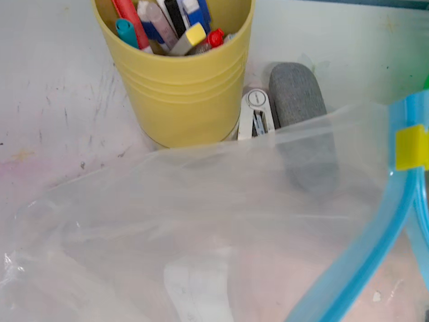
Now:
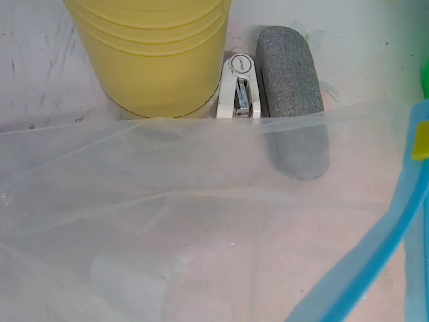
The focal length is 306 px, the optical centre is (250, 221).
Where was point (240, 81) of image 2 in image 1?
[256, 113]
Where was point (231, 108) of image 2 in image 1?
[249, 137]
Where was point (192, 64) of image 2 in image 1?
[216, 106]
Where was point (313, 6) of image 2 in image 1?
[318, 39]
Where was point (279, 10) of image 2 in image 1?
[287, 46]
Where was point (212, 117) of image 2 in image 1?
[232, 145]
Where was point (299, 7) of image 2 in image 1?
[305, 42]
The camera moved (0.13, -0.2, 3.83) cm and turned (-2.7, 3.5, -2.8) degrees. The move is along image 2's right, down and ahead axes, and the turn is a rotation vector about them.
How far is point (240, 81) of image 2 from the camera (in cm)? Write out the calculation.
Match in image 1: (256, 113)
Lens distortion: small, but non-square pixels can throw off triangulation
Estimated depth ≈ 30.6 cm
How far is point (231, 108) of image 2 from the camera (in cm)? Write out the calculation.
Match in image 1: (249, 137)
Lens distortion: small, but non-square pixels can throw off triangulation
Estimated depth ≈ 29.7 cm
